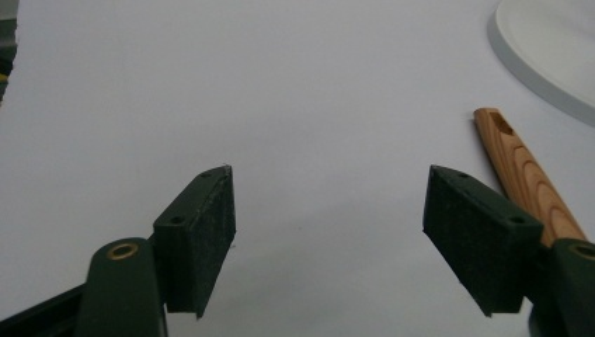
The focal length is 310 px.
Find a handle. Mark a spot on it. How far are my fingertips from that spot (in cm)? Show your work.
Where the fingertips would meet: at (323, 188), depth: about 11.4 cm
Handle: at (522, 169), depth: about 15.9 cm
Ahead = object depth - fingertip depth = 15.9 - 11.4 = 4.5 cm
Right of the fingertips: about 10.9 cm
Down from the fingertips: about -0.7 cm
Straight-line distance = sqrt(ahead^2 + right^2 + down^2) = sqrt(4.5^2 + 10.9^2 + (-0.7)^2) = 11.8 cm
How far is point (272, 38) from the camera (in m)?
0.240
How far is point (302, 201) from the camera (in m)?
0.158
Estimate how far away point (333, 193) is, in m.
0.163
